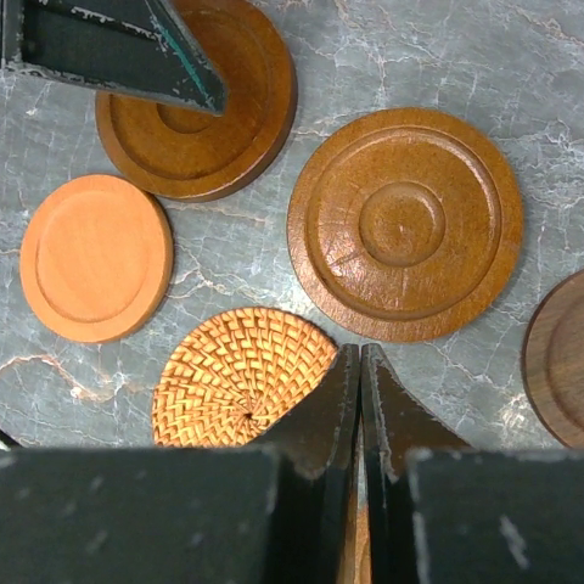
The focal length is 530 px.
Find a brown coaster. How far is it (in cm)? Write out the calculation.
Position in the image: (405, 206)
Edge pixels: (287, 225), (521, 225)
Size in the image = 521 - 287 = 234 px
Actual size ≈ 10.9 cm
Distance from the camera = focal length × actual size / size in the image = 530 × 10.9 / 234 = 24.7 cm
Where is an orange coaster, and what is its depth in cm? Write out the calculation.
Position in the image: (97, 236)
Edge pixels: (59, 333), (132, 187)
Size in the image = √((132 - 59)² + (333 - 187)²) = 163 px
Actual size ≈ 8.8 cm
Distance from the camera = focal length × actual size / size in the image = 530 × 8.8 / 163 = 28.6 cm
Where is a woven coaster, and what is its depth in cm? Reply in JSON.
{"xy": [252, 359], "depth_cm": 25.8}
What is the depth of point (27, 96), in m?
0.30
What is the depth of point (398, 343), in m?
0.25
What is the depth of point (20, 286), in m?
0.29
